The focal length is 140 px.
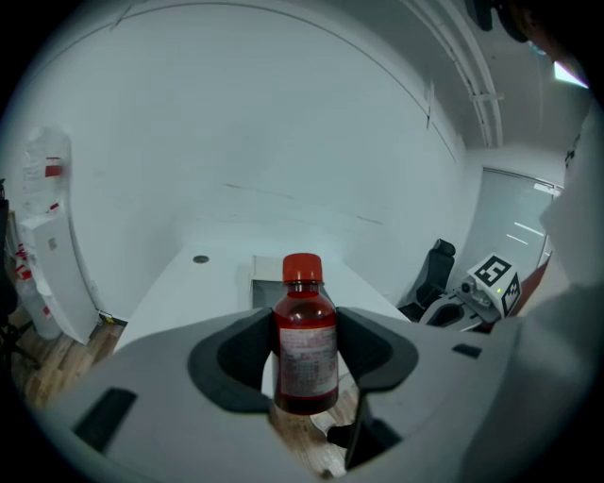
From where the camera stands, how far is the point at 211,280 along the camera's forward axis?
40.1cm

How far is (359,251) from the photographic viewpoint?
3.007 feet

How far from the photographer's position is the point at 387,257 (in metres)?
1.070

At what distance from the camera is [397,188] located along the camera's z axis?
2.775 ft

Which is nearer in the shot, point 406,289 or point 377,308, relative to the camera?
point 377,308

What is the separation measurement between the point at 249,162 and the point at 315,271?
0.594 metres

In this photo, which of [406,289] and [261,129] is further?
[406,289]

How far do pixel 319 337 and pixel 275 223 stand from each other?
0.613 meters

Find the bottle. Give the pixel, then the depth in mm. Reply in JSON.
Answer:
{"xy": [305, 344], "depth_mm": 71}

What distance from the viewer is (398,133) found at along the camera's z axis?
0.696 meters

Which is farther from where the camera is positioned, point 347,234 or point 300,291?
point 347,234

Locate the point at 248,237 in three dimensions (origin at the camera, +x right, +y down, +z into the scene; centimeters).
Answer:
(-25.3, -1.5, 63.2)

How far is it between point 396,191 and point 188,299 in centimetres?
120.4

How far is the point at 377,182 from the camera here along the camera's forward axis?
0.771 m

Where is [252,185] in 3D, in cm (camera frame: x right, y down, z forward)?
(-21.6, -23.4, 56.1)

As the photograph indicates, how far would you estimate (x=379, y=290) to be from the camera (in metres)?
1.221

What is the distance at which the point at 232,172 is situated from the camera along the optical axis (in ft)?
1.686

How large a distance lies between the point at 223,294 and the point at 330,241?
60.4 cm
